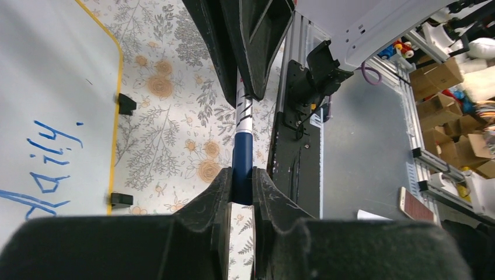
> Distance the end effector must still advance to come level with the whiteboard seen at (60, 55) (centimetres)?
17.4
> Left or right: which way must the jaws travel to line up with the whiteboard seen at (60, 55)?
left
